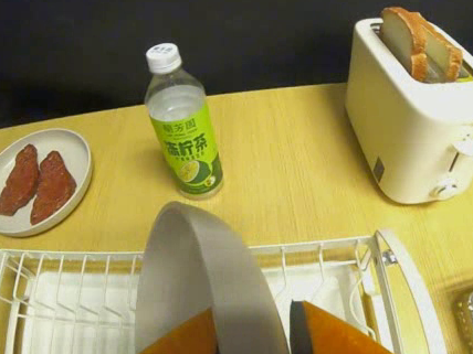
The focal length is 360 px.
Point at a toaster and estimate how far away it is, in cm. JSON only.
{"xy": [420, 124], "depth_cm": 31.4}
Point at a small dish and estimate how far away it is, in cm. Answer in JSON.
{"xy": [35, 181], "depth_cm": 42.2}
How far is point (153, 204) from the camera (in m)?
0.429
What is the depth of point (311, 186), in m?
0.449
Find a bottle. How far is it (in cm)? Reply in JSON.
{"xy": [184, 124], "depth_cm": 33.1}
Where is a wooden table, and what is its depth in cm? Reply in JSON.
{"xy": [304, 185], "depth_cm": 45.0}
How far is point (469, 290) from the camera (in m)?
0.331
